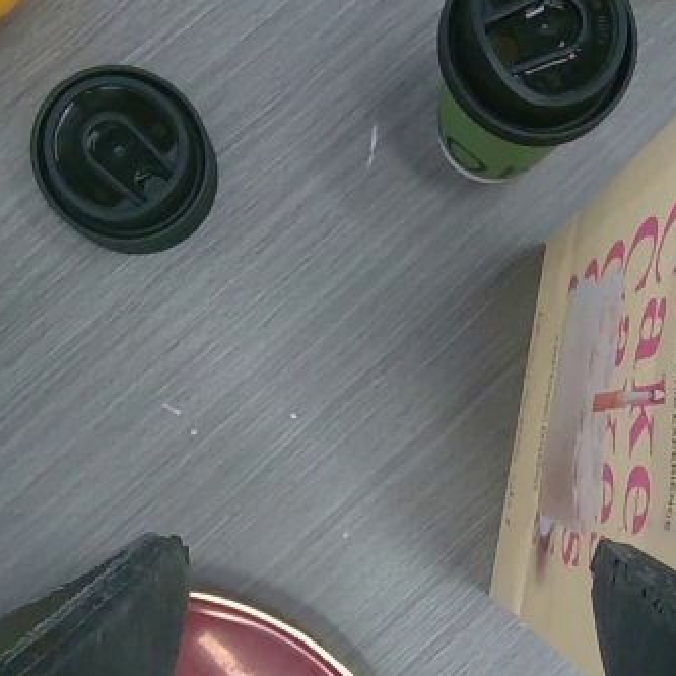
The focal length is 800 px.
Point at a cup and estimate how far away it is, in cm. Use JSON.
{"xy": [536, 35], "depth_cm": 33.9}
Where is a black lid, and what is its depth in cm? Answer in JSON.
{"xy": [126, 167], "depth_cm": 39.5}
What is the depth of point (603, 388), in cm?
30.0
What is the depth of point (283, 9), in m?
0.444
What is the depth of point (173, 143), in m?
0.397
